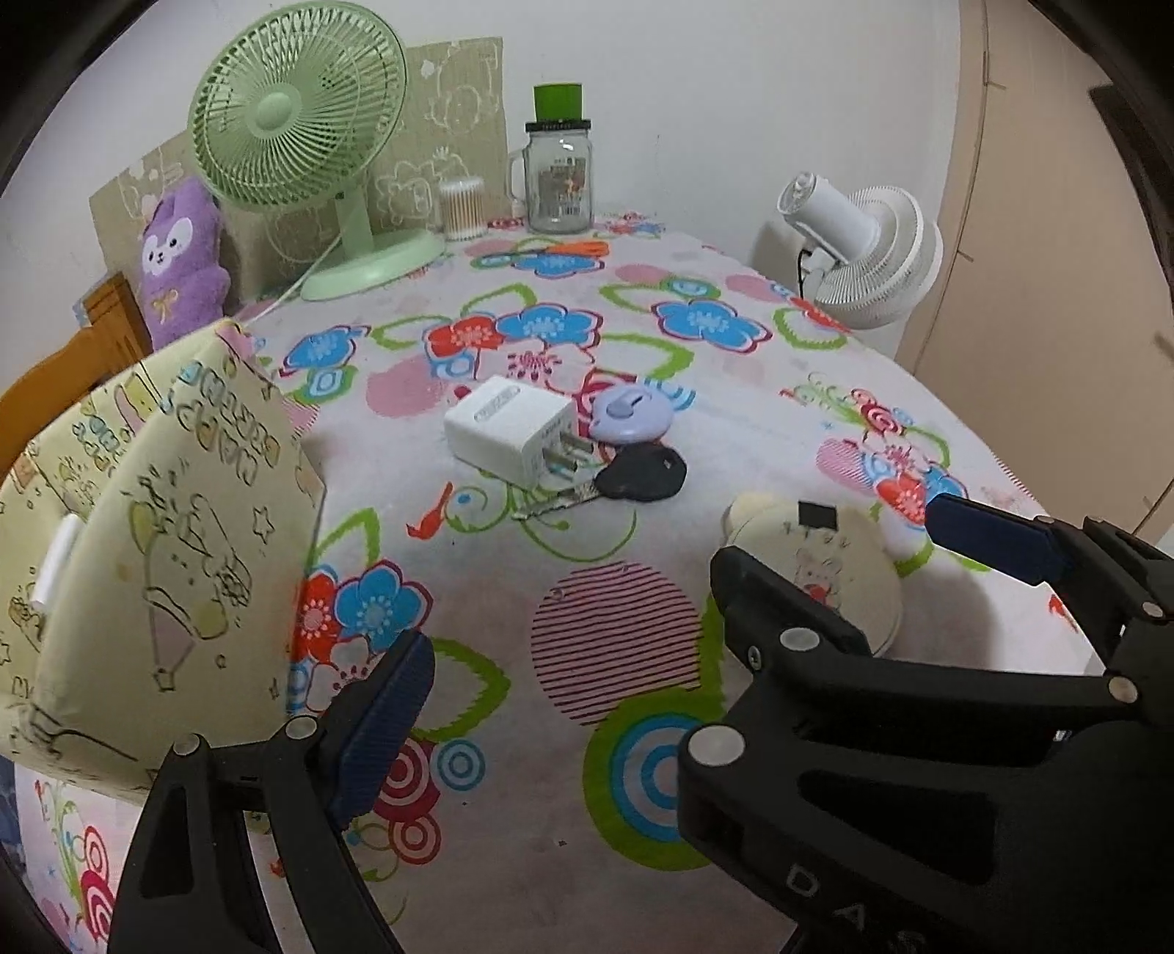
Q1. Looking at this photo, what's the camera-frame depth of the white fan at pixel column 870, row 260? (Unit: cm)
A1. Approx. 52.1 centimetres.

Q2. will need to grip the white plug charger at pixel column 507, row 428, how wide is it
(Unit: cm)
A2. Approx. 5.2 centimetres.

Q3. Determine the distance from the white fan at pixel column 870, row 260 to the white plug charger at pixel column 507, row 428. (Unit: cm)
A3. Approx. 68.4 centimetres.

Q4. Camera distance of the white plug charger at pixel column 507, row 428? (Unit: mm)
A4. Approx. 175 millimetres.

